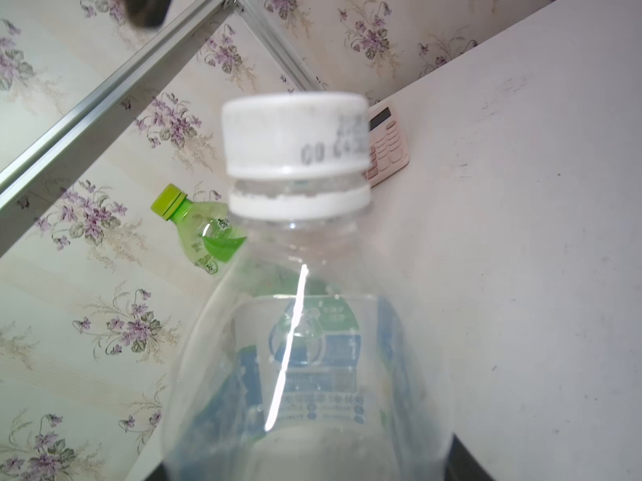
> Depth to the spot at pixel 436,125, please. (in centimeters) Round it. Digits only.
40
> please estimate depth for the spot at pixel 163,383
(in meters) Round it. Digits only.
0.50
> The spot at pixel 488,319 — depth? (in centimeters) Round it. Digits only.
21
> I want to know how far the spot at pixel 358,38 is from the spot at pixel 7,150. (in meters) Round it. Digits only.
0.67
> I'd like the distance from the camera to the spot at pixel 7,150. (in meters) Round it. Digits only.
0.42
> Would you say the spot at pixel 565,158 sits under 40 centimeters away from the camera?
yes
